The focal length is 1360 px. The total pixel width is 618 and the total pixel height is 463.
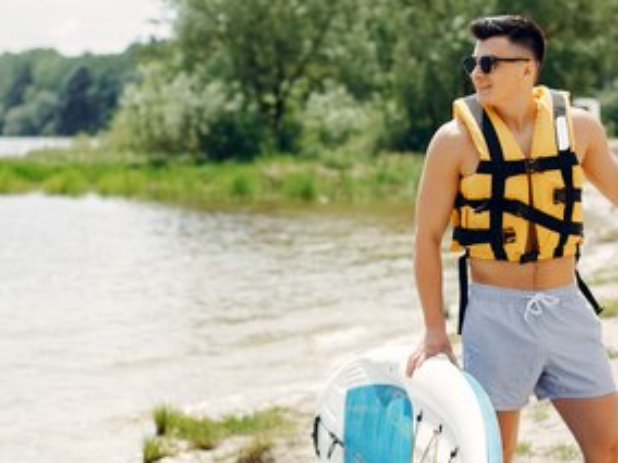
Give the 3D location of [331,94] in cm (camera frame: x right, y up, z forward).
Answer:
(87, 525, 5227)

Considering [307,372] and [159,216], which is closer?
[307,372]

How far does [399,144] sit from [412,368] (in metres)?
44.0

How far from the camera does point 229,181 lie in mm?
40226

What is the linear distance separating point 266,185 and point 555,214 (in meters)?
35.5

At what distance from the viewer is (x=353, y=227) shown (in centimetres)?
2812

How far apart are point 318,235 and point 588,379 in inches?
866

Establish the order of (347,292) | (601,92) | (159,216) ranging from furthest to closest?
(601,92)
(159,216)
(347,292)

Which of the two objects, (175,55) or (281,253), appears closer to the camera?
(281,253)

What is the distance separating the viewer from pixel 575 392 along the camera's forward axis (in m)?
4.55

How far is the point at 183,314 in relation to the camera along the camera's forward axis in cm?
1711

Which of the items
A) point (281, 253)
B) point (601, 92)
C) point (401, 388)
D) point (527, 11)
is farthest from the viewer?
point (601, 92)

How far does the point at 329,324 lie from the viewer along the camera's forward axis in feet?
50.0

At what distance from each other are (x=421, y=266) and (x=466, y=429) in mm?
565

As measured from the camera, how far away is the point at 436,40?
1849 inches

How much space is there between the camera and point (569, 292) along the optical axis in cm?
455

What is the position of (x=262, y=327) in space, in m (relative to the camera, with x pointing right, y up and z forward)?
(-0.54, -1.10, 15.62)

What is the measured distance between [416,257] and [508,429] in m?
0.66

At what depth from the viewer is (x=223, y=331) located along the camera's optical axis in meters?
15.5

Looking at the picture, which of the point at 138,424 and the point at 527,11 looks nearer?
the point at 138,424

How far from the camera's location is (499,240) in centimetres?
447

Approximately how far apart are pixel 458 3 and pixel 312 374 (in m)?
36.3

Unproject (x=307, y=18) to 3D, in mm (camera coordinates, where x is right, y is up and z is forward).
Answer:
(-53, 8231, 52766)
